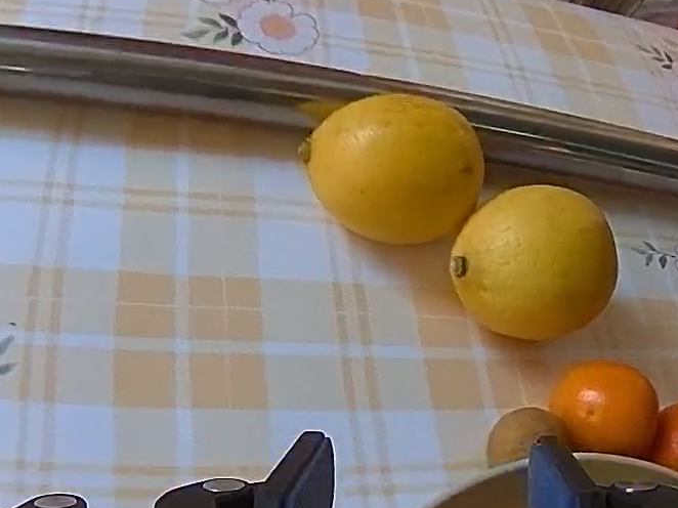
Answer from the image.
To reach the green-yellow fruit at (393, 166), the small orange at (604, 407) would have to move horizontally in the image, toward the left.
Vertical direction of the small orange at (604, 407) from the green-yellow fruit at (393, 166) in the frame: down
